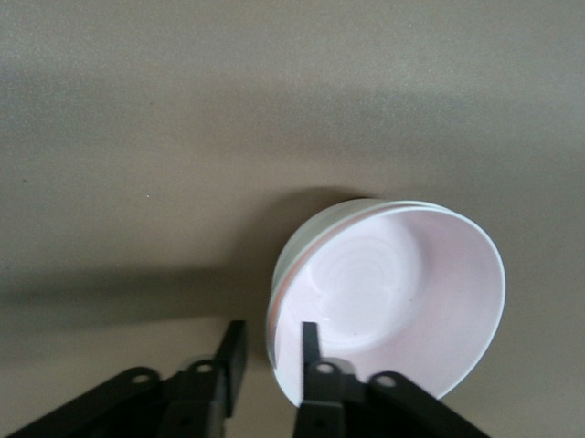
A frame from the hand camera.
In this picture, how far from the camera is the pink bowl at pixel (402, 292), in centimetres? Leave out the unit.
19.5

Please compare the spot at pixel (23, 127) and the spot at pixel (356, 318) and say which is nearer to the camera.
spot at pixel (23, 127)

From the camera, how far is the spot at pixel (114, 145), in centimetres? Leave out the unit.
15.5

